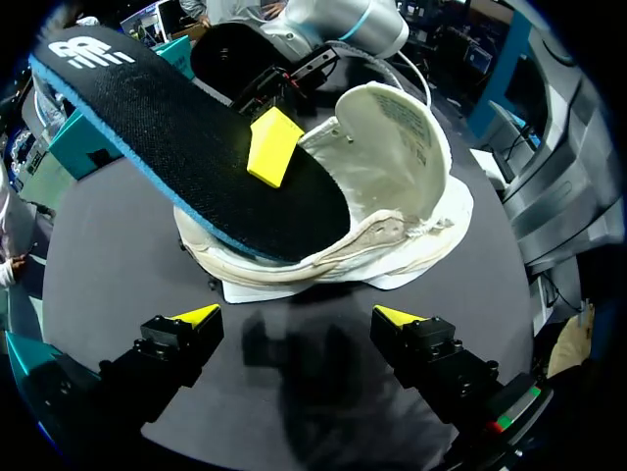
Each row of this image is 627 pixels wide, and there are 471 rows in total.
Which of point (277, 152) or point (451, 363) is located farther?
point (277, 152)

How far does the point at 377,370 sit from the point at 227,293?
0.160m

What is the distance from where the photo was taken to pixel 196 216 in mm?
72

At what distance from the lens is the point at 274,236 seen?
0.099 meters

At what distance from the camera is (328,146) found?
13.8cm

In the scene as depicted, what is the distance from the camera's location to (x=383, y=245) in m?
0.118

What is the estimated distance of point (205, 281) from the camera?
0.190 metres

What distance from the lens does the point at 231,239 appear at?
8.3cm

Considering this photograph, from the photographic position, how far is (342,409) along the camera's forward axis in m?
0.142

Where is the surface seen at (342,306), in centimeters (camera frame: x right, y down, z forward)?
(3.3, 6.7, 18.5)

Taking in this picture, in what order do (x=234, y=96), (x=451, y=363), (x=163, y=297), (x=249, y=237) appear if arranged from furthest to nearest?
(x=163, y=297)
(x=234, y=96)
(x=249, y=237)
(x=451, y=363)

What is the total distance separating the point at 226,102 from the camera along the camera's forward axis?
0.322 meters

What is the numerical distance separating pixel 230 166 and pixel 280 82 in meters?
0.089

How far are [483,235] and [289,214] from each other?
28.8 cm

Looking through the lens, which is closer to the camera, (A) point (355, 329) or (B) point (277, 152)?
(B) point (277, 152)

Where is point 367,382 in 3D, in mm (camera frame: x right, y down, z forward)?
(57, 139, 154)

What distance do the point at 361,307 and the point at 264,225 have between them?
0.136 m

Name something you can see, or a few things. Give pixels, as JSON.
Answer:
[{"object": "shoe", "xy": [392, 187]}]
